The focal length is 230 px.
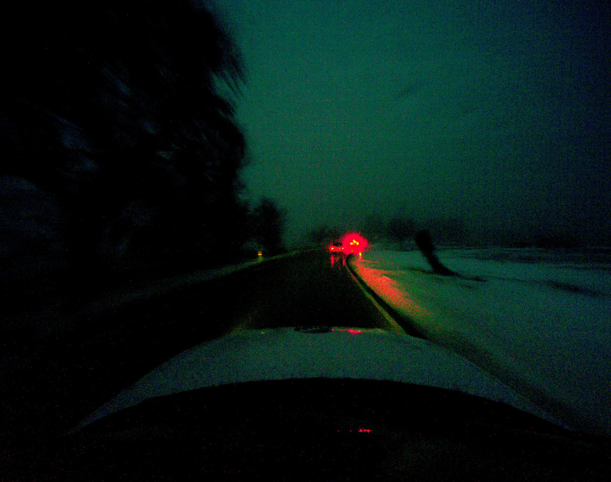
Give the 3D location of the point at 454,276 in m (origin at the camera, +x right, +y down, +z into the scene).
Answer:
(5.54, 1.39, 8.76)

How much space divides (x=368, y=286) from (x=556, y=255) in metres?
19.5

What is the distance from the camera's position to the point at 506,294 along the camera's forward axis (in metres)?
6.24

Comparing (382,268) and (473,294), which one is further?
(382,268)

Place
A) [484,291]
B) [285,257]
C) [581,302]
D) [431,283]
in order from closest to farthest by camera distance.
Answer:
[581,302]
[484,291]
[431,283]
[285,257]

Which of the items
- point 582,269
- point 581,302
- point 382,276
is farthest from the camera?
point 582,269

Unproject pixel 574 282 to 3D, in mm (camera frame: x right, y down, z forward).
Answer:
(8771, 1399, 7580)

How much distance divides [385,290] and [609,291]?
6319 millimetres

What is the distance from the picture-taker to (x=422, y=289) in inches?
258

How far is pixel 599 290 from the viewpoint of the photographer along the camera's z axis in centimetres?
655

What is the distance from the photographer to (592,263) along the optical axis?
12470mm

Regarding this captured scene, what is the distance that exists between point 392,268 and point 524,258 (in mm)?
10390

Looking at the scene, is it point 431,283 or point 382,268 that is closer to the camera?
point 431,283

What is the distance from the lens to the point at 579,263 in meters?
12.3

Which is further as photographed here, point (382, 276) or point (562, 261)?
point (562, 261)

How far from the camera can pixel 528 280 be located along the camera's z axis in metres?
8.20

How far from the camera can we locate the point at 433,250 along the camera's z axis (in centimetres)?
1009

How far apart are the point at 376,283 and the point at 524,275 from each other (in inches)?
243

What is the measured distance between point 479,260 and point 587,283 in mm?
7829

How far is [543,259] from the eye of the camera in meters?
14.6

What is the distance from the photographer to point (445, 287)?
704 centimetres

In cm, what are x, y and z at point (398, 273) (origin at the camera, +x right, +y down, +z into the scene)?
(368, 140, 944)

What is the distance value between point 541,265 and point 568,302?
9.32 metres
